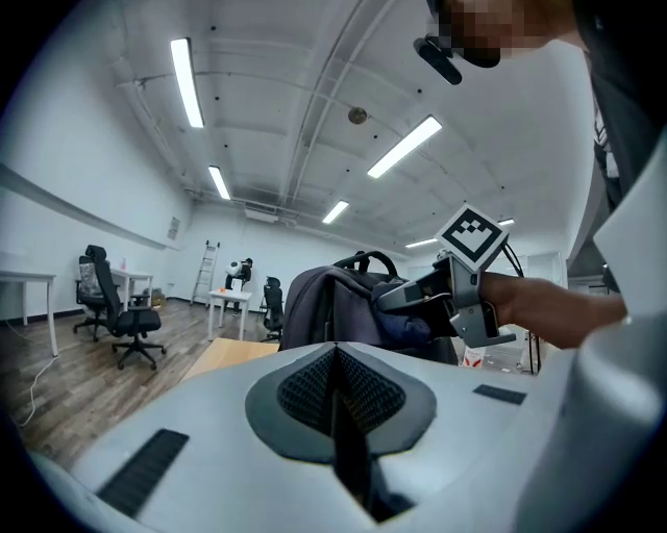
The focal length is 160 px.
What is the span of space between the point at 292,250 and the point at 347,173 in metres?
2.675

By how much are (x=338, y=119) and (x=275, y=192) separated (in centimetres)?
264.2

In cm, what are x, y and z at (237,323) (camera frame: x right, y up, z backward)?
(-206.8, -122.5, -295.6)

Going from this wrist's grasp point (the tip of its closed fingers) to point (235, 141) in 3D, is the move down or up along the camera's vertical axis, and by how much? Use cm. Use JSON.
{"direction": "up", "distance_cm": 237.8}

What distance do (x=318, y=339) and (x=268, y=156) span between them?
3.631 metres

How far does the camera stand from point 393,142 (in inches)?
87.41

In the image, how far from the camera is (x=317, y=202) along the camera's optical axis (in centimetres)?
457.7

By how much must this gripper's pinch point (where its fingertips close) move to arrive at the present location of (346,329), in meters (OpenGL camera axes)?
(0.006, -0.020, -0.063)

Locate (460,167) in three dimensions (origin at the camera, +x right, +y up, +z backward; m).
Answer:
(2.492, 1.964, -2.316)

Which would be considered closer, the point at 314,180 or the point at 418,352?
the point at 418,352

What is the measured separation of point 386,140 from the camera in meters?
2.206

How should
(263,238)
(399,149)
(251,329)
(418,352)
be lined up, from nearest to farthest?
(418,352)
(399,149)
(251,329)
(263,238)

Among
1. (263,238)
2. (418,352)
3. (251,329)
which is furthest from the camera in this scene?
(263,238)

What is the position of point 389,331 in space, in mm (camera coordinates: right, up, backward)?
(75, -89, -199)

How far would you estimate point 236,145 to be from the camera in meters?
2.275

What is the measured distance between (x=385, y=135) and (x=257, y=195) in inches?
140.96

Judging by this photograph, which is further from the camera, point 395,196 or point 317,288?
point 395,196

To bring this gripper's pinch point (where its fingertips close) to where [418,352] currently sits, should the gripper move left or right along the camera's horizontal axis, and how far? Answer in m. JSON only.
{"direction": "right", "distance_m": 0.110}

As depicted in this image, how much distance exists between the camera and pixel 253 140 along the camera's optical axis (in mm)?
2212

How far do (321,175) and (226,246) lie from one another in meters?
3.230

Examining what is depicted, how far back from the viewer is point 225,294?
7.072ft

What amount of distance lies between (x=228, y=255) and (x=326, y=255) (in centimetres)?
295.1

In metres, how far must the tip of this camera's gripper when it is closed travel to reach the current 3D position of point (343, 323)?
0.067

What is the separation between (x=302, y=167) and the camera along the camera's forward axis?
2839mm

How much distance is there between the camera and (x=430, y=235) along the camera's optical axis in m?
5.678

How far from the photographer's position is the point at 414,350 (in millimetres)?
188

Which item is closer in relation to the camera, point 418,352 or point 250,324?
point 418,352
